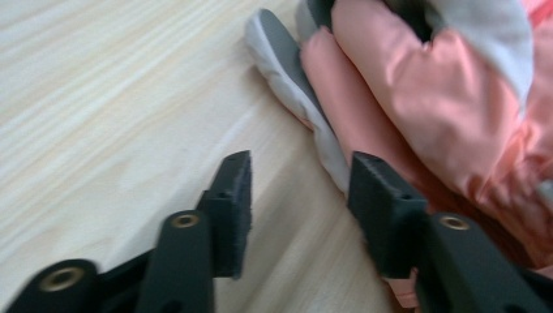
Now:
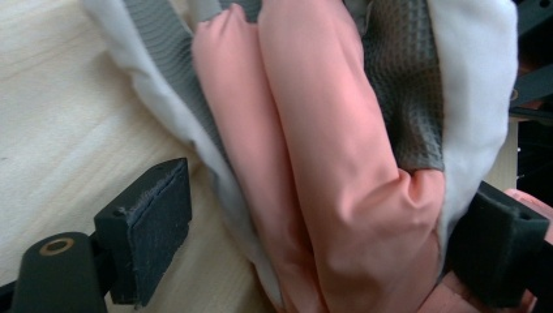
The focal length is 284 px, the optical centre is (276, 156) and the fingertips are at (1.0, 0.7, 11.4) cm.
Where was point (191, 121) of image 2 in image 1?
[303, 97]
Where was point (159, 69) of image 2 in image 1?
[284, 70]
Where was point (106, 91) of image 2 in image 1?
[251, 90]
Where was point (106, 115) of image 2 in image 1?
[250, 105]
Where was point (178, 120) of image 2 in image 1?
[295, 97]
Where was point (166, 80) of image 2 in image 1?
[288, 75]
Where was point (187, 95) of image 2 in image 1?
[300, 83]
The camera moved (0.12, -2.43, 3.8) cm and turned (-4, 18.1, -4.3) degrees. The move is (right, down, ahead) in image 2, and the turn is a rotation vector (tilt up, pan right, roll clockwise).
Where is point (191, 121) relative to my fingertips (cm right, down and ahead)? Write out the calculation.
Same point in image 1: (303, 97)
Lens distortion: small
Without the rotation = (303, 97) rotated by (4, -18.1, 4.3) degrees = (217, 73)
Disparity in y = 73 - 121 = -48 px
Pixels from centre = 73 - 156 = -83 px
Depth = (focal length * move down - pixels from centre * move ahead) / disparity = (284 * (-2.43) - (-83) * 3.8) / (-48) = (-690.12 - (-315.4)) / (-48) = -374.72 / (-48) = 7.8 cm
Right of the camera = (x - centre x) * depth / focal length = (191 - 276) * 7.8 / 284 = -2.3 cm
Down from the camera = (y - centre y) * depth / focal length = (121 - 156) * 7.8 / 284 = -1.0 cm
From the fingertips = (right, down, depth) - fingertips = (-2.3, -1.0, 7.8) - (1.0, 0.7, 11.4) = (-3.3, -1.7, -3.6) cm
Would the fingertips close on that exact spot? no
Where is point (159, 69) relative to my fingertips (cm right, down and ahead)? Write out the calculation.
Same point in image 1: (284, 70)
Lens distortion: small
Without the rotation = (284, 70) rotated by (4, -18.1, 4.3) degrees = (199, 41)
Disparity in x = 199 - 159 = 40 px
Pixels from centre = 199 - 276 = -77 px
Depth = (focal length * move right - pixels from centre * move ahead) / disparity = (284 * 0.12 - (-77) * 3.8) / 40 = (34.08 - (-292.6)) / 40 = 326.68 / 40 = 8.2 cm
Right of the camera = (x - centre x) * depth / focal length = (159 - 276) * 8.2 / 284 = -3.4 cm
Down from the camera = (y - centre y) * depth / focal length = (69 - 156) * 8.2 / 284 = -2.5 cm
From the fingertips = (right, down, depth) - fingertips = (-3.4, -2.5, 8.2) - (1.0, 0.7, 11.4) = (-4.4, -3.2, -3.2) cm
Would the fingertips close on that exact spot? no
